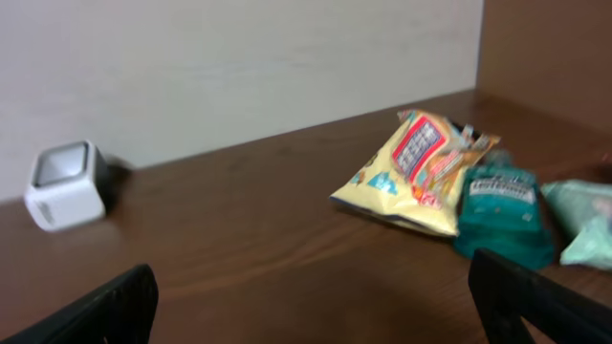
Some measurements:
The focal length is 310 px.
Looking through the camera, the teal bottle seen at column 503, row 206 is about 30.5cm away.
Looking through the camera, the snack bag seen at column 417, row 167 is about 36.4cm away.
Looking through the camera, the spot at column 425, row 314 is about 25.7cm away.
